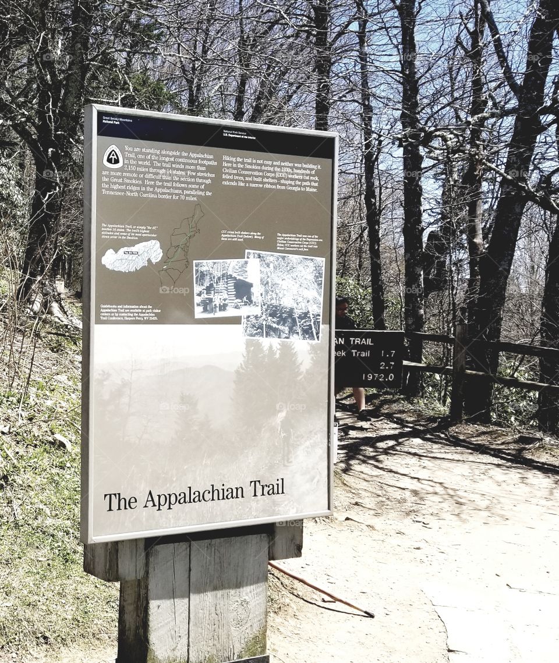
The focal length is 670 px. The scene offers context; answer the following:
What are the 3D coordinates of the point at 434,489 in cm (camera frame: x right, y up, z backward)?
(177, -180, -766)

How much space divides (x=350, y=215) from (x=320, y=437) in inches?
907

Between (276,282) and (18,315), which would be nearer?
(276,282)

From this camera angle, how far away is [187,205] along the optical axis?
271cm

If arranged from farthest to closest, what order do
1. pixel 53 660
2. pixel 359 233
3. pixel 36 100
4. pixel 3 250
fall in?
pixel 359 233 → pixel 36 100 → pixel 3 250 → pixel 53 660

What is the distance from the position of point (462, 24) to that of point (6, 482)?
29.9ft

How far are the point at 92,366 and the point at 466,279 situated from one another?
14.0 meters

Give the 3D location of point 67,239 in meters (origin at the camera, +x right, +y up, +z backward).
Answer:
(-3.22, 1.40, -10.20)

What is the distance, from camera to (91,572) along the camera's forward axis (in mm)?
2801

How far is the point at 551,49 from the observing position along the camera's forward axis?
10.7 meters

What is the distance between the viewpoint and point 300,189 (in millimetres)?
2936

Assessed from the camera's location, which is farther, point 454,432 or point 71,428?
point 454,432

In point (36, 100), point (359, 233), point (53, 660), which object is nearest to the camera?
point (53, 660)

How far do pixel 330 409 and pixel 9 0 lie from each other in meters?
8.00

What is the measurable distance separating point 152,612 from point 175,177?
5.90ft

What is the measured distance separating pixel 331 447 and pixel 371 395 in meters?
9.78

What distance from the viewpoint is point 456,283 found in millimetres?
14914

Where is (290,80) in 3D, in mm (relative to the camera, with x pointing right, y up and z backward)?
(175, 3885, -10367)

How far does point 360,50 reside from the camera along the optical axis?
9.73 m

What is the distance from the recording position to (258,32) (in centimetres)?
970

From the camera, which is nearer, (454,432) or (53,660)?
(53,660)

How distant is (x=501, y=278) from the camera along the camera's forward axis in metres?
11.5

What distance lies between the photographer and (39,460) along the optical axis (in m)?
5.47
